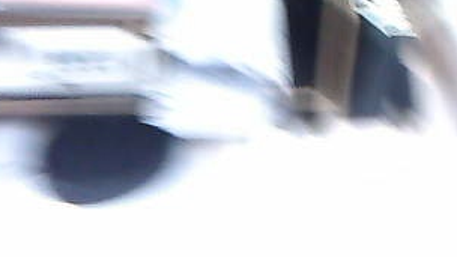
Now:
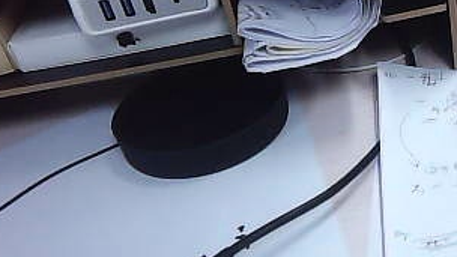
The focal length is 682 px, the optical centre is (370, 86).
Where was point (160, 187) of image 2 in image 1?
[66, 212]
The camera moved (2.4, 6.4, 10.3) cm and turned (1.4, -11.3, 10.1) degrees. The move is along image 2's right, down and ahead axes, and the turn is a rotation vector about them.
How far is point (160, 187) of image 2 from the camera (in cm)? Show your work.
Same point in image 1: (66, 212)
Lens distortion: small
Without the rotation = (66, 212) rotated by (-1.4, 11.3, -10.1) degrees = (240, 258)
Parallax in x = 240 − 160 = 80 px
Pixels from centre = 240 − 370 = -130 px
Depth = (focal length × move right − pixels from centre × move ahead) / parallax = (682 × 2.4 − (-130) × 10.3) / 80 = (1636.8 − (-1339)) / 80 = 2975.8 / 80 = 37.2 cm
